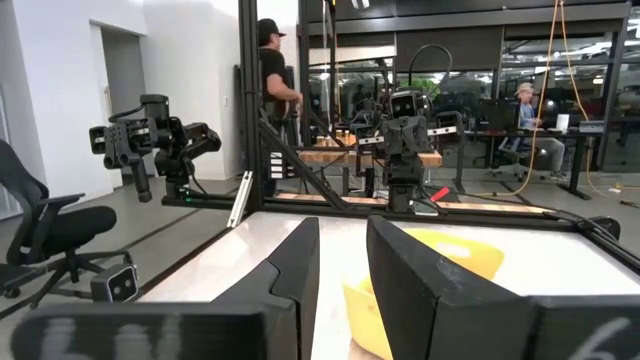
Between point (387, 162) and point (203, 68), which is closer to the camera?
point (387, 162)

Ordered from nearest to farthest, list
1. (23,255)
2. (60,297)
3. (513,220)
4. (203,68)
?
(513,220), (23,255), (60,297), (203,68)

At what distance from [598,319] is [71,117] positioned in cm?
454.9

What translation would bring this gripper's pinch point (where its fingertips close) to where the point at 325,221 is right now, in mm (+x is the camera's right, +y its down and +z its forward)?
(5, 82, 646)

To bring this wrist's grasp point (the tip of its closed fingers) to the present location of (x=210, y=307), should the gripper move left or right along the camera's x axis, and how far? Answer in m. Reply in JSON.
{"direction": "left", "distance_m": 0.022}

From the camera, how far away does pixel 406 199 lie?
0.753 meters

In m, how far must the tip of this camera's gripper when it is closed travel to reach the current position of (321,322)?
0.332

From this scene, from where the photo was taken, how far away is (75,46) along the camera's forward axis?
3.594 meters

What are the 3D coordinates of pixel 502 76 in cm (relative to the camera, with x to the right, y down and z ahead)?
(220.6, -121.9, 388.6)

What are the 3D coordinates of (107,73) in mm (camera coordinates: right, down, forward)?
(-2703, -1336, 4131)

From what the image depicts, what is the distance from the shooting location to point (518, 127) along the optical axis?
362.2 cm

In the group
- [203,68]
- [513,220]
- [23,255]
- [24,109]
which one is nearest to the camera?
[513,220]

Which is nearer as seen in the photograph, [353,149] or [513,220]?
[513,220]

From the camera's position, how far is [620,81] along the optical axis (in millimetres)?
3785

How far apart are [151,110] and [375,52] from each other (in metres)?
3.596

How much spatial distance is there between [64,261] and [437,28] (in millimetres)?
4194

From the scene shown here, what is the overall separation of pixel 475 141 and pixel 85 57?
4.853 metres

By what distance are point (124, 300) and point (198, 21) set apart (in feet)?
15.003

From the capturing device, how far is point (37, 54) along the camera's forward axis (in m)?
3.257

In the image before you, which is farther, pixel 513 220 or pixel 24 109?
pixel 24 109

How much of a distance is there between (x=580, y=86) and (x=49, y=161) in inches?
236.61

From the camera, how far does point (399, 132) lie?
560 millimetres

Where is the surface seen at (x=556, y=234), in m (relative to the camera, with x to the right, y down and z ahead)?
(0.480, 0.114, 0.652)

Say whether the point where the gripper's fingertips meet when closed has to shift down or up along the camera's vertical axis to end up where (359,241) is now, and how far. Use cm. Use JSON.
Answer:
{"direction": "down", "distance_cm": 10.6}

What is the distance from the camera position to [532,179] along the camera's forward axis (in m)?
4.139

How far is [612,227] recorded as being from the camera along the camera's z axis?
0.636m

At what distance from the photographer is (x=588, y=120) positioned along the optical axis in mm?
3639
